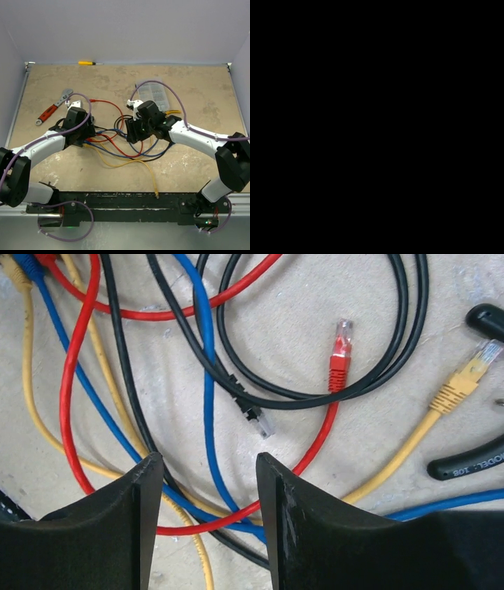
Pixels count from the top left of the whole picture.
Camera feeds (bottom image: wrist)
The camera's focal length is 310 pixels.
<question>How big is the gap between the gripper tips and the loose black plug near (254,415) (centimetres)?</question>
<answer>6.7 cm</answer>
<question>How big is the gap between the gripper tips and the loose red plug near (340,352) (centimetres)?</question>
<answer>10.7 cm</answer>
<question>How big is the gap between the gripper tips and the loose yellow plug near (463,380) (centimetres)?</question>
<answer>15.1 cm</answer>
